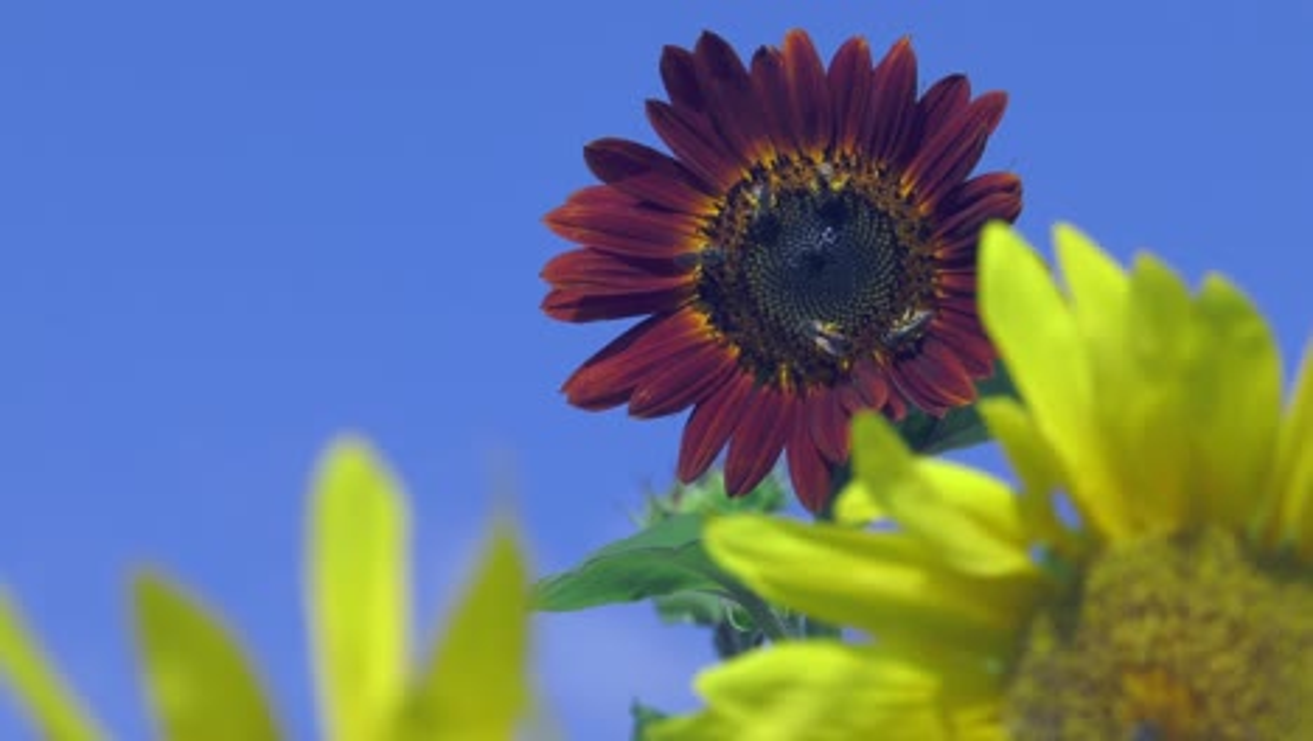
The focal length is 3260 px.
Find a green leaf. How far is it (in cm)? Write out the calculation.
Pixel: (652, 573)
Edge pixels: (534, 585), (770, 607)
Span in pixels = sqrt((770 - 534)**2 + (607 - 585)**2) = 237 px
True span ~ 6.4 cm
Distance from the camera = focal length * true span / span in pixels = 3260 * 6.4 / 237 = 88.0 cm
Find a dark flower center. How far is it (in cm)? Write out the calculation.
Pixel: (815, 270)
Edge pixels: (699, 287), (927, 254)
Span in pixels = sqrt((927 - 699)**2 + (287 - 254)**2) = 230 px
True span ~ 7.9 cm
Distance from the camera = focal length * true span / span in pixels = 3260 * 7.9 / 230 = 112.0 cm
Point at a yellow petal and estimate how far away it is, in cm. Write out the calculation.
Pixel: (871, 582)
Edge pixels: (708, 540), (1025, 618)
Span in pixels = sqrt((1025 - 708)**2 + (618 - 540)**2) = 326 px
True span ~ 6.4 cm
Distance from the camera = focal length * true span / span in pixels = 3260 * 6.4 / 326 = 64.0 cm
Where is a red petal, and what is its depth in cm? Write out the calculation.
Pixel: (621, 220)
Edge pixels: (551, 211), (697, 231)
Span in pixels = sqrt((697 - 551)**2 + (231 - 211)**2) = 147 px
True span ~ 4.8 cm
Distance from the camera = focal length * true span / span in pixels = 3260 * 4.8 / 147 = 106.4 cm
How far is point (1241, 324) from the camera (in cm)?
63.9
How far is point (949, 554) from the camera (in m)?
0.637
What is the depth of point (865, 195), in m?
1.115
